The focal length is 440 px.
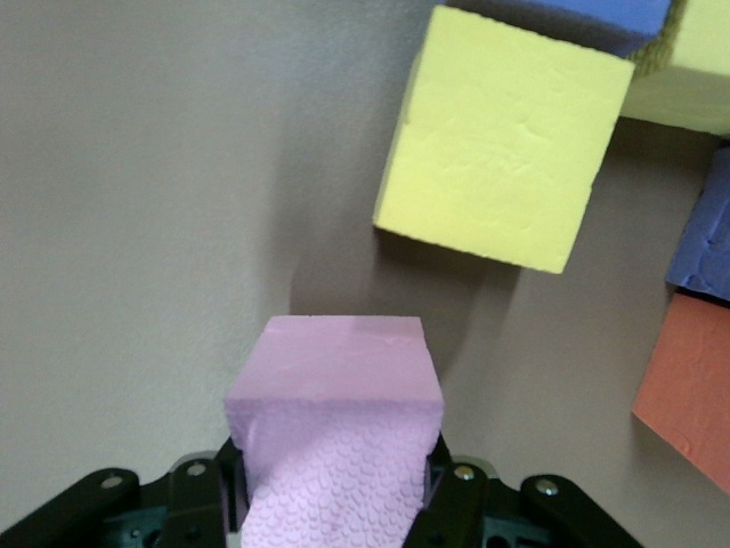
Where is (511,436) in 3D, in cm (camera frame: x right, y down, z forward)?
(6.7, 7.4, 20.6)

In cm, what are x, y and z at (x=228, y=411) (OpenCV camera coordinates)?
(-3.8, 3.6, 11.8)

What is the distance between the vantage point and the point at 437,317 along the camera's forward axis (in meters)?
0.194

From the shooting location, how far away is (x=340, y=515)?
0.126 meters

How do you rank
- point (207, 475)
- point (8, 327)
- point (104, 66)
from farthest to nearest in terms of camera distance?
1. point (8, 327)
2. point (104, 66)
3. point (207, 475)

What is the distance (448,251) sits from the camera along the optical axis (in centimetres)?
18.9

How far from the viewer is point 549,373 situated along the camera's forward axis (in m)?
0.200

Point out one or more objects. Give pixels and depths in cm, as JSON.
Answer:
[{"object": "pink block", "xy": [334, 393], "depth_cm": 11.9}]

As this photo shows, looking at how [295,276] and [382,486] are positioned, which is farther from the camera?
[295,276]

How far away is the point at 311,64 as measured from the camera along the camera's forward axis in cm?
17.4

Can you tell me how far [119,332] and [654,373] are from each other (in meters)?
0.239

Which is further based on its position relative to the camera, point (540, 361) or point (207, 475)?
point (540, 361)

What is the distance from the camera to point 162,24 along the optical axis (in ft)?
0.561

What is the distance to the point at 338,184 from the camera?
18.3cm

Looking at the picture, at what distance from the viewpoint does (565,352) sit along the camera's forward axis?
198mm

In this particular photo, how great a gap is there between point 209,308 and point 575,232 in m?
0.148

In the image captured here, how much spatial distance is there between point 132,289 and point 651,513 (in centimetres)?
26.7

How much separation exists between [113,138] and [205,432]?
134 mm
